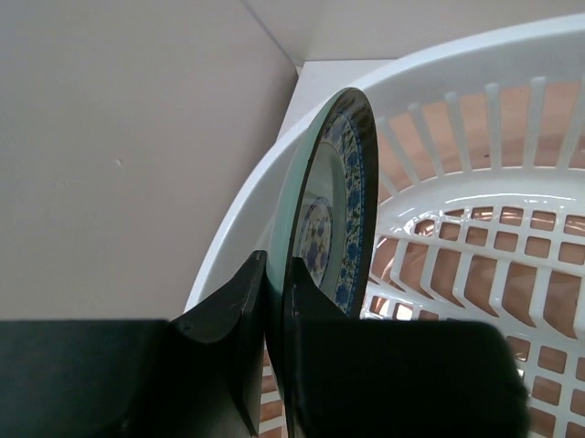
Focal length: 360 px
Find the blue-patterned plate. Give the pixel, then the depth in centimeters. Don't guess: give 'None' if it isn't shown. column 345, row 201, 20.7 cm
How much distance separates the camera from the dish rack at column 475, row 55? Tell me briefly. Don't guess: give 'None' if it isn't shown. 18.5 cm from the camera.
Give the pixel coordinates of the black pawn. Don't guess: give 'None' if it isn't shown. None
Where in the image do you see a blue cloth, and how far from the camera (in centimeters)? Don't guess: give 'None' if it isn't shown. None
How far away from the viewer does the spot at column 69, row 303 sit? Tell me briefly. The depth is 31.6 cm.
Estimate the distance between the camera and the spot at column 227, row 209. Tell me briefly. It's about 44.7 cm away.
